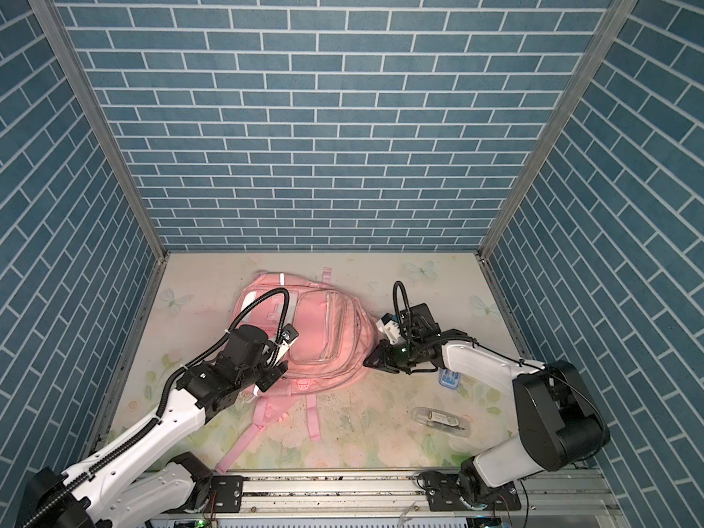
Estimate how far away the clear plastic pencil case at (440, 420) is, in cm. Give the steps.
Real span ≈ 14.6 cm
Edges: (411, 412), (470, 428)
Span in pixels = √((470 - 411)² + (428 - 412)²) = 61 px
Focal length ≈ 340 px
Depth = focal length · real span / span in pixels = 340 · 14.6 / 61 = 81.4 cm
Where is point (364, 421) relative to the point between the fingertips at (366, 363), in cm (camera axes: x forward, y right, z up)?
-3.6, -1.2, -13.9
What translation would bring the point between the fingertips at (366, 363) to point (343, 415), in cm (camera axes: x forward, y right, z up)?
-2.8, -6.5, -12.7
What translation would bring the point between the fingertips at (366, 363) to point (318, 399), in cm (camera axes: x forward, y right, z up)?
-0.6, -12.8, -9.4
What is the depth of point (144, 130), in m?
0.926
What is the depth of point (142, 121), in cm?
90.5
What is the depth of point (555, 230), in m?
0.923
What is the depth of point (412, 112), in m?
0.888
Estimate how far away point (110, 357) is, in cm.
96.9
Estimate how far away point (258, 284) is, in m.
1.079
